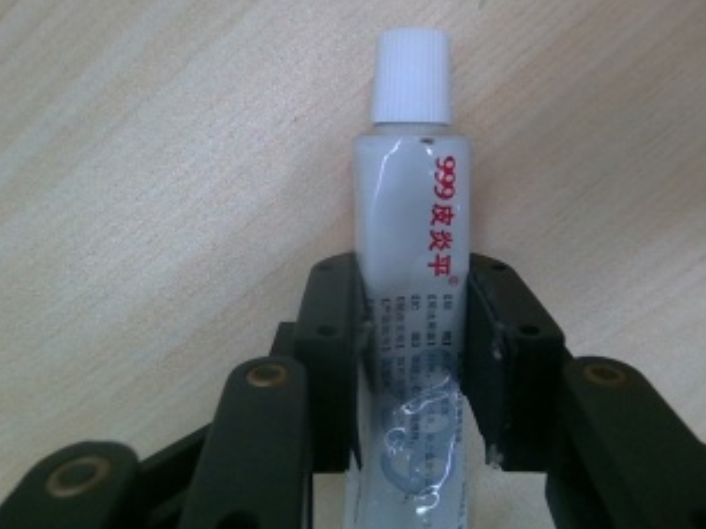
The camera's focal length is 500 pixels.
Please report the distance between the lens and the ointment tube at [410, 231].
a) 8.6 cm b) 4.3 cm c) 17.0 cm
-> a) 8.6 cm
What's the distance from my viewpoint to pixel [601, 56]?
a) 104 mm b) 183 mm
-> a) 104 mm
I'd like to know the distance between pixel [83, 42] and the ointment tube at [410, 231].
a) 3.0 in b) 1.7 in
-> a) 3.0 in
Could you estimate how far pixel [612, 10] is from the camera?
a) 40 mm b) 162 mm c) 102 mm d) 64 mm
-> c) 102 mm
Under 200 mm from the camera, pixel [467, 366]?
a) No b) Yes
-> b) Yes
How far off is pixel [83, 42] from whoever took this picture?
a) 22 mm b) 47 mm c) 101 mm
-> c) 101 mm
